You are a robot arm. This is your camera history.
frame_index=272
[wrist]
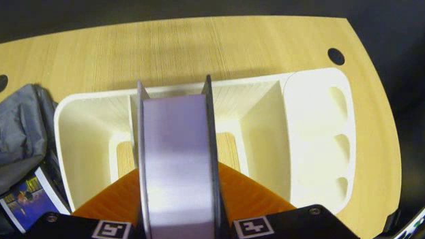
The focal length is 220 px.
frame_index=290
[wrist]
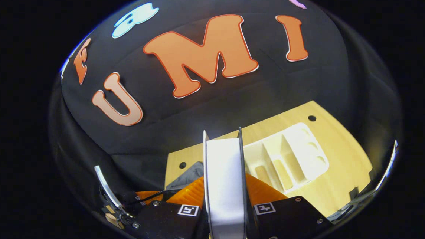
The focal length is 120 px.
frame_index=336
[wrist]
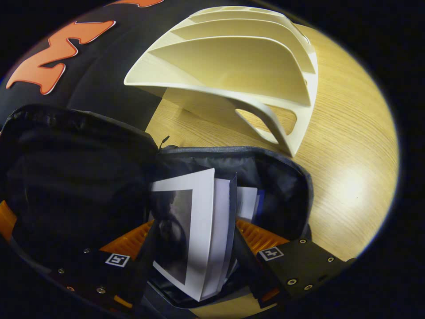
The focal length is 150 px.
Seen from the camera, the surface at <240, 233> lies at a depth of 0.103 m.
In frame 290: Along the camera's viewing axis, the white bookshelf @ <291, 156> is 0.359 m out.
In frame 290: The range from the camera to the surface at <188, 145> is 0.720 m.
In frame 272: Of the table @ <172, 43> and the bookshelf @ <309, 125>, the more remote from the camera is the table.
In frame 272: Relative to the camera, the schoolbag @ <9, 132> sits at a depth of 0.288 m.
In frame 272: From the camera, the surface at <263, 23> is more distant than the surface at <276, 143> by 0.225 m.
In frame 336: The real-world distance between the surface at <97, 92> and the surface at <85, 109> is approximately 0.065 m.
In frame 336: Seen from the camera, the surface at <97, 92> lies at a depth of 0.264 m.
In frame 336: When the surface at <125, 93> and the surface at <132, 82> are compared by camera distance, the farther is the surface at <125, 93>.
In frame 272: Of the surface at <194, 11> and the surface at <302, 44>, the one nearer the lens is the surface at <194, 11>.
